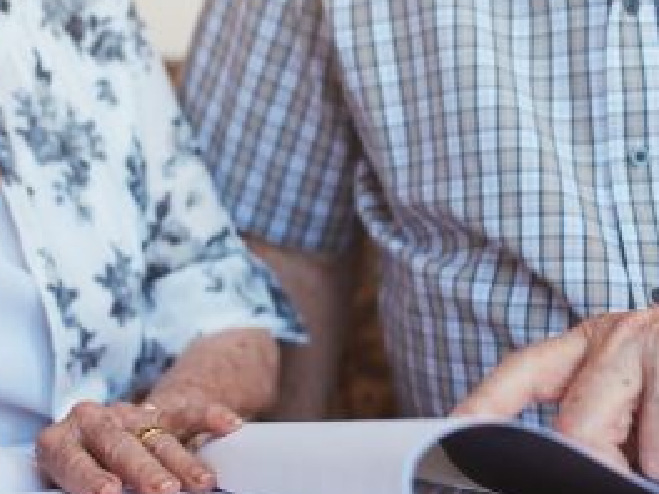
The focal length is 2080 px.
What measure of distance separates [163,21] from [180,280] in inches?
26.0

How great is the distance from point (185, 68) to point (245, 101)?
3.8 inches

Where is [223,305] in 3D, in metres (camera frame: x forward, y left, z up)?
(1.88, 0.09, -0.05)

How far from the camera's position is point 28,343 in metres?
1.78

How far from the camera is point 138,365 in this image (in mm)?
1874

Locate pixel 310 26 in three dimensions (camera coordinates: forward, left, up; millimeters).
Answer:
(1962, 18, 208)

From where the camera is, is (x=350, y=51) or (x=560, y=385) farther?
(x=350, y=51)

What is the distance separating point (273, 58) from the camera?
1.97m

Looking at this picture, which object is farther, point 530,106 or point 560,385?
point 530,106

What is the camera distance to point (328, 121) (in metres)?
1.98

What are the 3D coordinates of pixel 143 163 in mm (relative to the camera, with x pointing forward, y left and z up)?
(1917, 170, 77)

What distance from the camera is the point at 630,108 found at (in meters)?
1.76

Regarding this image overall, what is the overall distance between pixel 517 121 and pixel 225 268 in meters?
0.31

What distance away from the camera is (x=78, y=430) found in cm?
137

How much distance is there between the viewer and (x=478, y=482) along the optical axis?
47.0 inches

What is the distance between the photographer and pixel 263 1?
1969 millimetres

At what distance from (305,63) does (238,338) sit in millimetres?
284

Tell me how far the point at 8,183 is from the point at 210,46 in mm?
325

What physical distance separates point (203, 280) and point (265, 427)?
67 centimetres

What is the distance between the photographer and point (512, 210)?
5.81 feet
